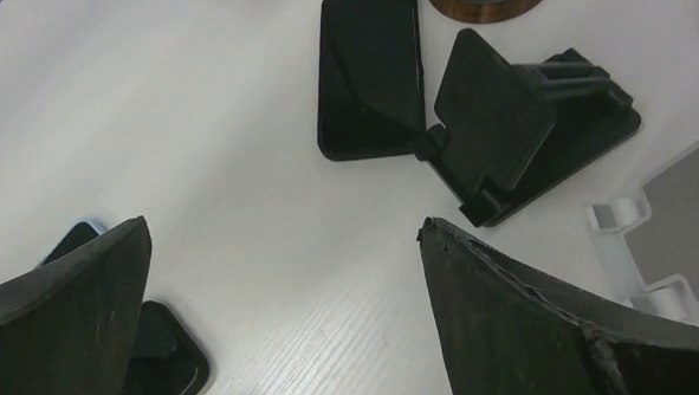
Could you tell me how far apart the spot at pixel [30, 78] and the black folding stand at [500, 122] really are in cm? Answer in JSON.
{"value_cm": 46.4}

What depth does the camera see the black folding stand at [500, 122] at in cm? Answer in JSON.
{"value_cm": 26.7}

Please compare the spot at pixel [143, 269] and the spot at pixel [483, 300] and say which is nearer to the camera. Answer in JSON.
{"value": "spot at pixel [483, 300]"}

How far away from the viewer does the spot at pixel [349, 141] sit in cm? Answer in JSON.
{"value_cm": 35.8}

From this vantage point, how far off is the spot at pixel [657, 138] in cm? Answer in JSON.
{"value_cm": 32.1}

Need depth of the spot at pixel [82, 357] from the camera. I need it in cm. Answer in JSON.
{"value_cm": 9.6}

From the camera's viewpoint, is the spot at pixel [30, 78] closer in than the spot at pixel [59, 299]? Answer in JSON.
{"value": false}

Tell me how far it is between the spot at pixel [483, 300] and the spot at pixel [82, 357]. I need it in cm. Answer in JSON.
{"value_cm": 8.0}

